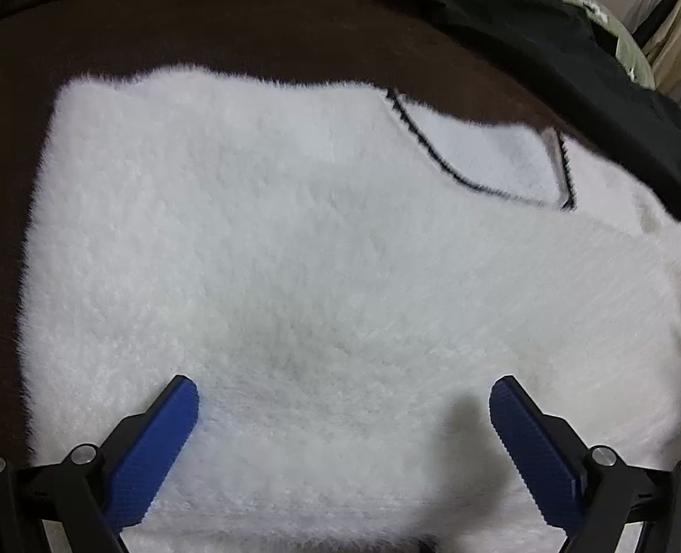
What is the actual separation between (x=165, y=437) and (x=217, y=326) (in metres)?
0.047

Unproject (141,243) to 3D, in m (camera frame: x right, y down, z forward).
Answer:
(-0.076, -0.013, 0.124)

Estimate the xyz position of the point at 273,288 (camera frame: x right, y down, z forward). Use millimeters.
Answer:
(-25, 5, 134)

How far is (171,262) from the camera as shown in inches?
5.00

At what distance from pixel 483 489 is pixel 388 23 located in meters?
0.434

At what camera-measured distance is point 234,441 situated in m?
0.102

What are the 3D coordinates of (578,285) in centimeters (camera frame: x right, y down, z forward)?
(13.1, 0.5, 17.0)

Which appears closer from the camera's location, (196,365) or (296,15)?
(196,365)

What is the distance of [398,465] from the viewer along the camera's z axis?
108 mm

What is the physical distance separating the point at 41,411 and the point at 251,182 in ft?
0.419

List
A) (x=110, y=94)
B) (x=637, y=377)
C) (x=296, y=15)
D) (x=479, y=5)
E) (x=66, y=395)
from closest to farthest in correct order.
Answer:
(x=66, y=395) → (x=110, y=94) → (x=637, y=377) → (x=296, y=15) → (x=479, y=5)

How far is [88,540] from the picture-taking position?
37mm

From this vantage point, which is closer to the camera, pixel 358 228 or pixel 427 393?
pixel 427 393

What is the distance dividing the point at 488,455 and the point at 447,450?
18mm

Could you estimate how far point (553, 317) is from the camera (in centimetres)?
15.3

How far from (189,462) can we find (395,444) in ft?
0.220

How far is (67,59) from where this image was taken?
211 millimetres

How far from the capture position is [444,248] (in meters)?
0.163

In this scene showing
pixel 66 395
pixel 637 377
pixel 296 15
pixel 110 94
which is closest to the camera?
pixel 66 395

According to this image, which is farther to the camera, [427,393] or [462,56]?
[462,56]

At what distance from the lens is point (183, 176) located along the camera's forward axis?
0.460 ft

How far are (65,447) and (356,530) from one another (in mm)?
99

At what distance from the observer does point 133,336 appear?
0.361ft
